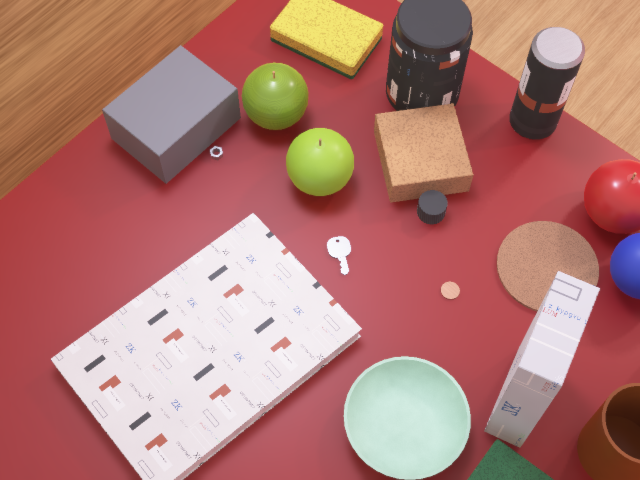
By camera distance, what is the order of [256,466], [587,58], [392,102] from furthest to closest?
[587,58] → [392,102] → [256,466]

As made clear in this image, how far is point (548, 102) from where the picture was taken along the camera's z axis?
101.6 cm

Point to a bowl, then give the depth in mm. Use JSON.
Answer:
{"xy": [407, 418], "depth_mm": 933}

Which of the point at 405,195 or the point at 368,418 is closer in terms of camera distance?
the point at 368,418

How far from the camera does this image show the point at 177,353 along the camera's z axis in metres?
0.944

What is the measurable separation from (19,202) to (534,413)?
573mm

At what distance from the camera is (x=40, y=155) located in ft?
4.191

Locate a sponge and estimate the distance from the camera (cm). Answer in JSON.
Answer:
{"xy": [327, 34], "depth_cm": 111.7}

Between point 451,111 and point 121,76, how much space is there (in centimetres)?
48.6

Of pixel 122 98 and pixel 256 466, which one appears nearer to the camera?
pixel 256 466

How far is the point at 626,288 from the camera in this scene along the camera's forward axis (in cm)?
96.4

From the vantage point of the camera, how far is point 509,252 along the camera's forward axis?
101.5 centimetres

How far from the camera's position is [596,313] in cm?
98.8

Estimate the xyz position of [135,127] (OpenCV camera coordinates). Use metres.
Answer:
(-0.191, -0.117, 1.020)

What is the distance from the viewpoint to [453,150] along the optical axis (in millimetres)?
1035

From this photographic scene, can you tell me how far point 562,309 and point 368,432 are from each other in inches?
9.17

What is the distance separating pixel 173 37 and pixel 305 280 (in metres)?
0.525

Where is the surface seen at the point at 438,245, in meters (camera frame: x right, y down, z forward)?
(0.123, 0.006, 1.022)

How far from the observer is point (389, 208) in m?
1.042
